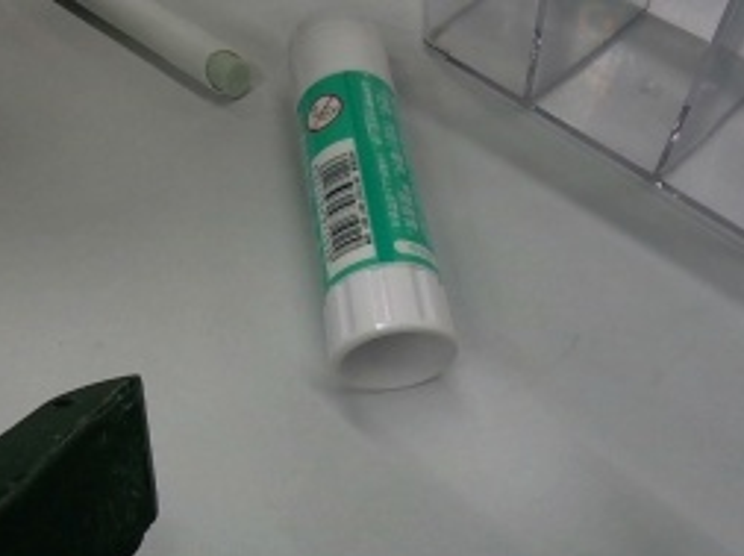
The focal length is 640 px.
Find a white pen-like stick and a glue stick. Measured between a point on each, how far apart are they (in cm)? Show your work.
White pen-like stick: pixel (169, 36), depth ≈ 18.9 cm
Glue stick: pixel (369, 222), depth ≈ 12.8 cm
Difference across the image ≈ 9.2 cm
Depth difference = 18.9 − 12.8 = 6.1 cm
Straight-line distance = √(difference across the image² + depth difference²) = √(9.2² + 6.1²) = 11.0 cm
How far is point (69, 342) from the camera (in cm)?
14.6
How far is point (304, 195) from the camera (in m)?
0.17
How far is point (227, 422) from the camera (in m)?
0.14
